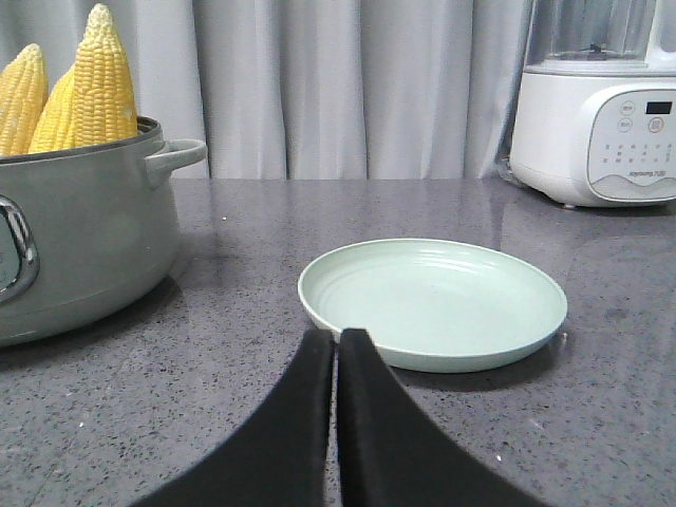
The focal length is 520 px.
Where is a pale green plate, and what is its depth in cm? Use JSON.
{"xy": [442, 305], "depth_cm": 41.4}
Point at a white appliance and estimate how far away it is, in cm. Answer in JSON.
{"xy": [595, 137], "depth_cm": 61.3}
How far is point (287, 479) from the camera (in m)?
0.063
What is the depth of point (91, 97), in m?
0.410
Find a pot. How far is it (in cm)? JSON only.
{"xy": [90, 221], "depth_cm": 34.8}
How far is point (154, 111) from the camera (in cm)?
79.8
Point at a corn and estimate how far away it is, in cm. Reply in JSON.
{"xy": [104, 108], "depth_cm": 41.2}
